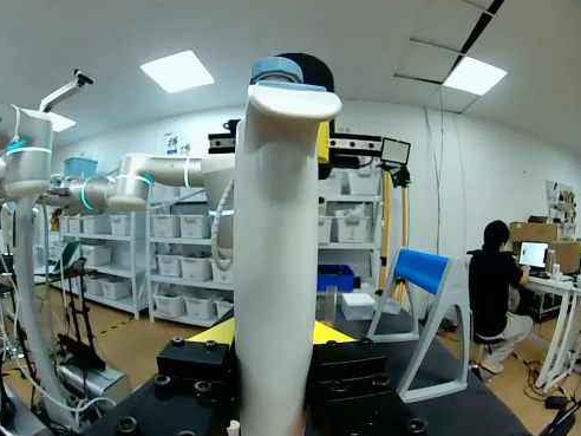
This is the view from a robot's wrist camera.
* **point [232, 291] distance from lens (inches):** 100
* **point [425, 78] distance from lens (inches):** 81
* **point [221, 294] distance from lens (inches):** 101
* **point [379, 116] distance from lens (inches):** 106
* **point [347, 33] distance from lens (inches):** 63
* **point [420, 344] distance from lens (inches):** 13
